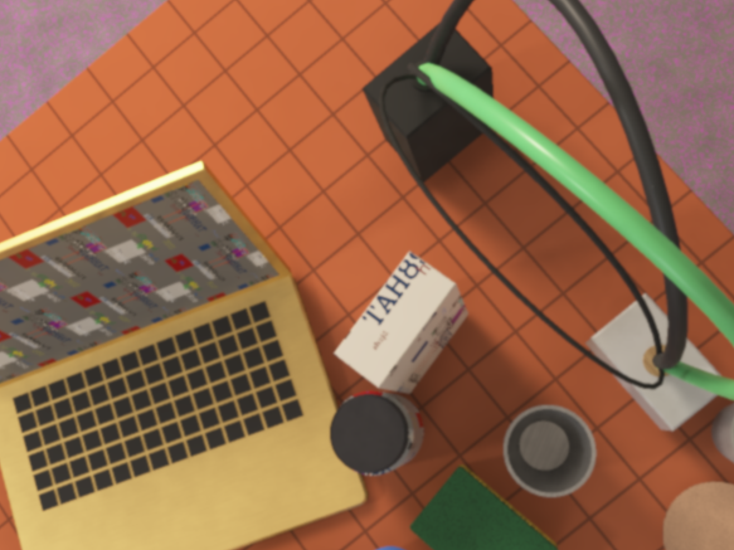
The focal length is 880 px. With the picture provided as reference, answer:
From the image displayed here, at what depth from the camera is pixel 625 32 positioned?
1.640 meters

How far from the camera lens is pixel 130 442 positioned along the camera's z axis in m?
0.805

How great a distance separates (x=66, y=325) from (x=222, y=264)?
0.150 metres

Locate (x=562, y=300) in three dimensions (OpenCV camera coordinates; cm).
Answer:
(17.2, 2.2, 77.5)

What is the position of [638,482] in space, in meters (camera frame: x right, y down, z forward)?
(0.229, 0.175, 0.742)

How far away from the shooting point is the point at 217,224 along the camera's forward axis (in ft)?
2.281

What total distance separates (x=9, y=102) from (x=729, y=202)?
1436mm

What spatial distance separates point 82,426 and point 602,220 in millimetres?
513

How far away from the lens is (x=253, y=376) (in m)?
0.795

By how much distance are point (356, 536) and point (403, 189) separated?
31.6 cm

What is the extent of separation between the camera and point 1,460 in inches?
32.40

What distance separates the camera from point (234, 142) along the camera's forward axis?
0.847m

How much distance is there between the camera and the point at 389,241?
2.651ft

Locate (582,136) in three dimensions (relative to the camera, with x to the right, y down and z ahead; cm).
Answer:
(19.4, -12.5, 79.4)

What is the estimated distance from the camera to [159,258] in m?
0.714

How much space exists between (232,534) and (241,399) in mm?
119

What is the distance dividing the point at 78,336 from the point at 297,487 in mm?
241

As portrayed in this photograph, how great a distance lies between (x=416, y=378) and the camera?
0.749 metres
